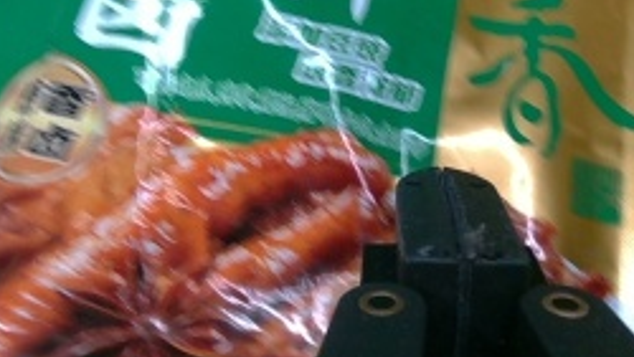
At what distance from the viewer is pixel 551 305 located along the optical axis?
0.068 metres

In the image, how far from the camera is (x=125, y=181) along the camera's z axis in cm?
10.9

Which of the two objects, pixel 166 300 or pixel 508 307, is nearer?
pixel 508 307

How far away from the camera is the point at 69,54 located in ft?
0.390

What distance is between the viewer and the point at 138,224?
10.5cm

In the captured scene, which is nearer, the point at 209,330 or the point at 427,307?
the point at 427,307

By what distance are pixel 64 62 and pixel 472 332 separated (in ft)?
0.315

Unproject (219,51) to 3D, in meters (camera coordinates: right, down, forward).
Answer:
(-0.020, -0.027, 0.120)

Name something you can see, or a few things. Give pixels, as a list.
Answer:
- packet [229, 59]

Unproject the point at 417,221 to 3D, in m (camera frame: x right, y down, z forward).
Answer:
(0.015, 0.006, 0.082)

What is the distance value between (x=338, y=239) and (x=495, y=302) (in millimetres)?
39

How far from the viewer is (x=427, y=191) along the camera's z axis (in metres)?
0.090

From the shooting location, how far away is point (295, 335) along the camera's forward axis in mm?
105

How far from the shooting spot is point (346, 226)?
106mm

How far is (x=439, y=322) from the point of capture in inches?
2.92

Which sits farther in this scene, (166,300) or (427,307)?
(166,300)

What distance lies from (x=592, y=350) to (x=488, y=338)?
0.057 feet
